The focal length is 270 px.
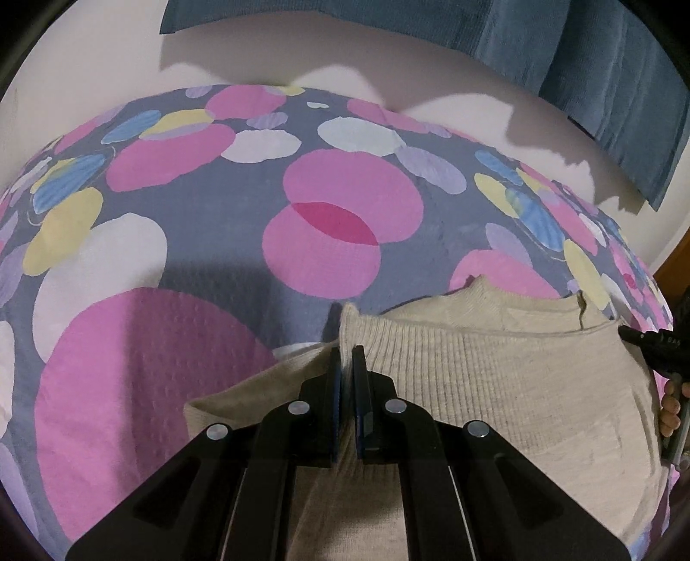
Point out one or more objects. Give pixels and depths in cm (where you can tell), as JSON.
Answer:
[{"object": "beige ribbed knit garment", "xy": [496, 380], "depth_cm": 13.6}, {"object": "white wall", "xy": [86, 65]}]

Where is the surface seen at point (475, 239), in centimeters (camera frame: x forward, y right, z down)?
(20.4, 11.1, -3.9)

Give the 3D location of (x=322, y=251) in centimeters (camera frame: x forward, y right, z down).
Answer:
(16.0, -1.4, -2.1)

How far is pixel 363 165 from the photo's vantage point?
233 millimetres

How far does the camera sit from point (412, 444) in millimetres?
61

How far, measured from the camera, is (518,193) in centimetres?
29.9

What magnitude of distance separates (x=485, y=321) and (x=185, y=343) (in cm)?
17.7

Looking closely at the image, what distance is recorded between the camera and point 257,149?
8.64 inches

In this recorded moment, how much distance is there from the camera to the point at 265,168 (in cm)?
20.1

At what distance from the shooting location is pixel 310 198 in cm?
18.8

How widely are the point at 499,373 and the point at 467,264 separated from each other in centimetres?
8.4

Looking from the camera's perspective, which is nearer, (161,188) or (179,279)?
(179,279)

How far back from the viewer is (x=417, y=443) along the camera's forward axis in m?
0.06

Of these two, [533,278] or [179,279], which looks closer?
[179,279]

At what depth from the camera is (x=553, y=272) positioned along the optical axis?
21.4cm

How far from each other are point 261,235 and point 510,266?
20.2 centimetres

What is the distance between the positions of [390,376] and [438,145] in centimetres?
33.0

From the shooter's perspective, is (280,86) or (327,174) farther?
(280,86)
